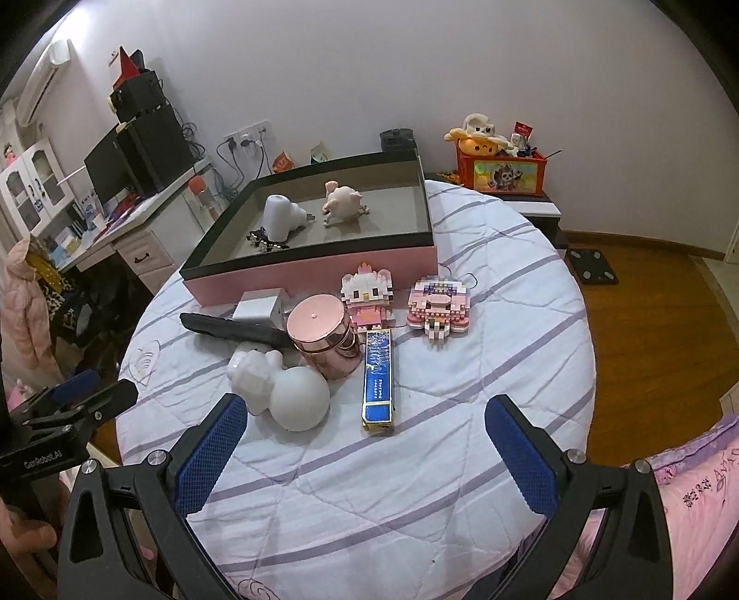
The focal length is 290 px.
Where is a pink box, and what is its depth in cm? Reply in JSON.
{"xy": [324, 270], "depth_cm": 25.4}
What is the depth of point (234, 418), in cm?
9.6
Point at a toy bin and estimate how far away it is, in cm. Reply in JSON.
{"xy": [501, 173], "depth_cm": 83.7}
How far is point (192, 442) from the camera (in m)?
0.071
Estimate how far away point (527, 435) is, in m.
0.075
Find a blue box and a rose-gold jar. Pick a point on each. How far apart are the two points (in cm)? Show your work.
Blue box: pixel (379, 381), depth ~ 19.2 cm
Rose-gold jar: pixel (324, 339), depth ~ 18.6 cm
Gap in the image plane ~ 4.7 cm
Depth gap = 19.2 - 18.6 = 0.6 cm
Total distance = sqrt(gap in the image plane**2 + depth gap**2) = sqrt(4.7**2 + 0.6**2) = 4.7 cm
